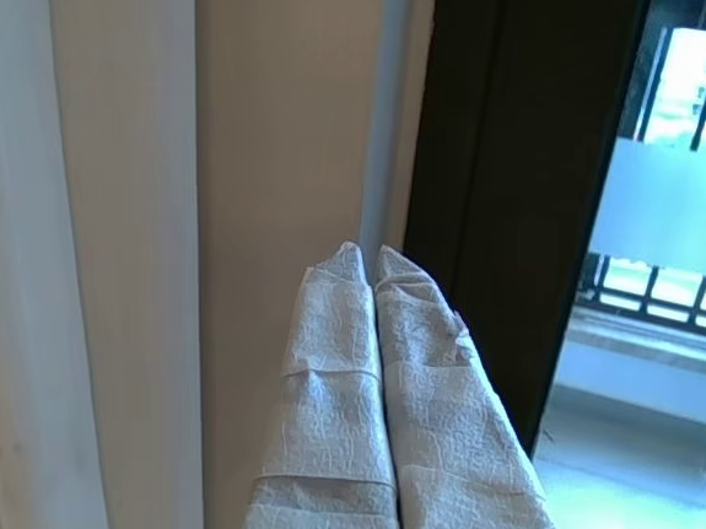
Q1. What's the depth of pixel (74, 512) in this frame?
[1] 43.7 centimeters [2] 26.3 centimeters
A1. 1

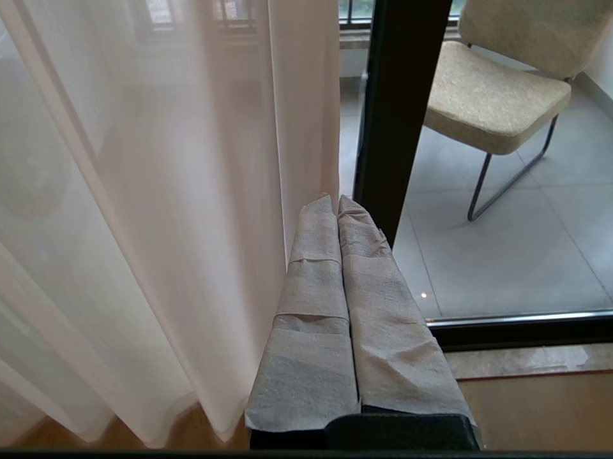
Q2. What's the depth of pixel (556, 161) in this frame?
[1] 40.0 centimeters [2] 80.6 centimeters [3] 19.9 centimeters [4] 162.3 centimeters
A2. 4

